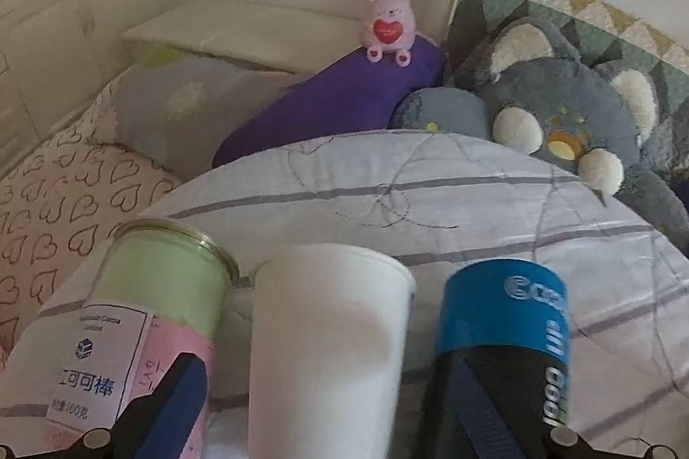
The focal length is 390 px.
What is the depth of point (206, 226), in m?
0.237
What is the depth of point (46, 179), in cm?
90.4
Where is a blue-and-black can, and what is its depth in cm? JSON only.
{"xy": [505, 309], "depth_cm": 14.3}
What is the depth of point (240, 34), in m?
1.029
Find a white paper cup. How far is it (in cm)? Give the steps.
Pixel: (329, 306)
Edge pixels: (250, 355), (399, 378)
Span in pixels = sqrt((399 - 250)^2 + (378 - 355)^2) = 151 px
True span: about 5.7 cm
Distance = focal length * true span / span in pixels = 390 * 5.7 / 151 = 14.7 cm
